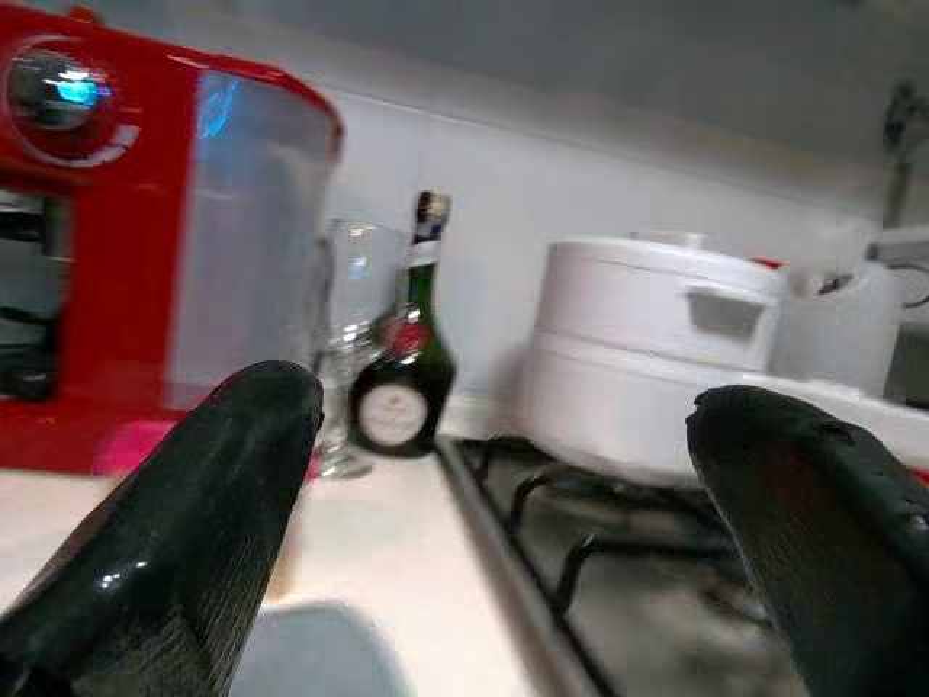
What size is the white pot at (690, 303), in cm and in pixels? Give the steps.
True span ~ 17.5 cm
Opposite edges: (545, 278), (776, 319)
Span in pixels = sqrt((776 - 545)**2 + (319 - 278)**2) = 235 px
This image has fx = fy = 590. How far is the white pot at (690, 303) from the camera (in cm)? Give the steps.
Distance = focal length * true span / span in pixels = 590 * 17.5 / 235 = 43.9 cm
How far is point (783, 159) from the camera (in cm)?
72.7
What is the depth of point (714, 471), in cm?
9.4
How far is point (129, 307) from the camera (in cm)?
36.9
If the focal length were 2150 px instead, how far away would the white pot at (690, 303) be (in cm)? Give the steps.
Distance = focal length * true span / span in pixels = 2150 * 17.5 / 235 = 160.1 cm
